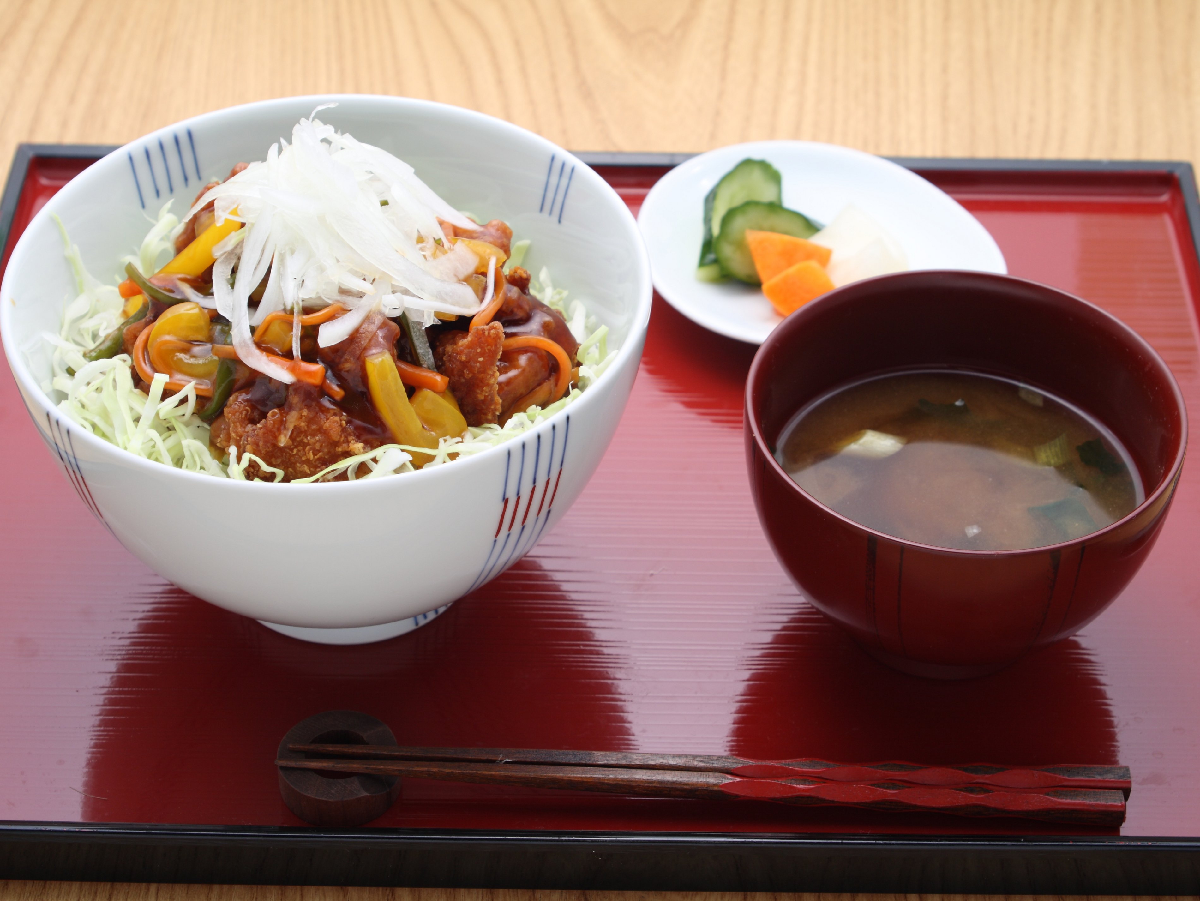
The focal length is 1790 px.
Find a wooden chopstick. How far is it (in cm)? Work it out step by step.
Location: (749, 787)
Endpoints: (281, 763), (1121, 811)
Size in pixels = sqrt((1121 - 281)**2 + (811 - 763)**2) = 841 px
Physical size ~ 20.4 cm
Depth = focal length * physical size / size in pixels = 1790 * 20.4 / 841 = 43.4 cm
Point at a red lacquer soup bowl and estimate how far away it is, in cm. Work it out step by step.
Location: (943, 581)
Endpoints: (882, 660), (1033, 286)
Size in pixels = sqrt((1033 - 882)**2 + (660 - 286)**2) = 403 px
Physical size ~ 10.2 cm
Depth = focal length * physical size / size in pixels = 1790 * 10.2 / 403 = 45.3 cm
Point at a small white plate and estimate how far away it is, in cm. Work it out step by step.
Location: (817, 202)
Endpoints: (645, 238), (969, 213)
Size in pixels = sqrt((969 - 645)**2 + (238 - 213)**2) = 325 px
Physical size ~ 11.4 cm
Depth = focal length * physical size / size in pixels = 1790 * 11.4 / 325 = 62.8 cm
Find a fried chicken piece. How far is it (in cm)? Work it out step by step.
Location: (289, 432)
Endpoints: (213, 426), (378, 441)
Size in pixels = sqrt((378 - 213)**2 + (441 - 426)**2) = 166 px
Physical size ~ 4.1 cm
Depth = focal length * physical size / size in pixels = 1790 * 4.1 / 166 = 44.2 cm
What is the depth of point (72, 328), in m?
0.483
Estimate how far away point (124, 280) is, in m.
0.501
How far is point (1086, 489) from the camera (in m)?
0.468
